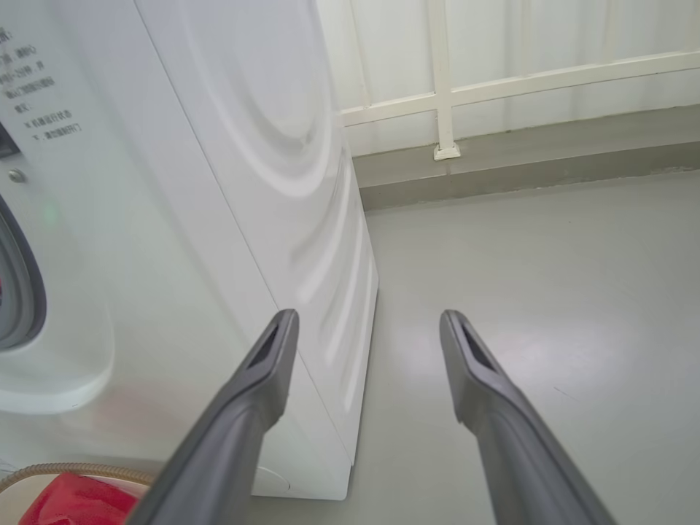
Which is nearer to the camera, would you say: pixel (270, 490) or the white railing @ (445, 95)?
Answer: pixel (270, 490)
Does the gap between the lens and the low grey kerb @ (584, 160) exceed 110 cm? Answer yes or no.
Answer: No
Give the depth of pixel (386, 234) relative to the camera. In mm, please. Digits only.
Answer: 908
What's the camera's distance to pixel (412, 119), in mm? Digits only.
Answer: 1013
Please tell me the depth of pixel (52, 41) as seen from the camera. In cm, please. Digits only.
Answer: 14.0
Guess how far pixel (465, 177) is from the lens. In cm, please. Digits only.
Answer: 92.0
